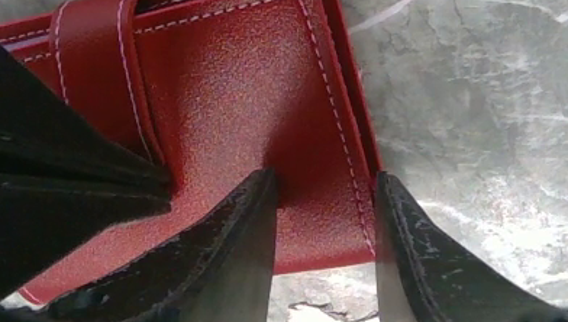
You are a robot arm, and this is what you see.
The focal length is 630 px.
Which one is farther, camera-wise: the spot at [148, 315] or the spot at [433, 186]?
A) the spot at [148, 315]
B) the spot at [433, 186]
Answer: B
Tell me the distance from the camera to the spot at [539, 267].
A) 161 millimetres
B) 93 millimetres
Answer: A
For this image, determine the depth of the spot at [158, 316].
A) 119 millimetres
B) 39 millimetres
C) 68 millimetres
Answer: C
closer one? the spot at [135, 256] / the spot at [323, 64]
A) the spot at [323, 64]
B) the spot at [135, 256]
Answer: A
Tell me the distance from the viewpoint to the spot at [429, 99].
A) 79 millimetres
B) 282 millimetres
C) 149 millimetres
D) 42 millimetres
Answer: C
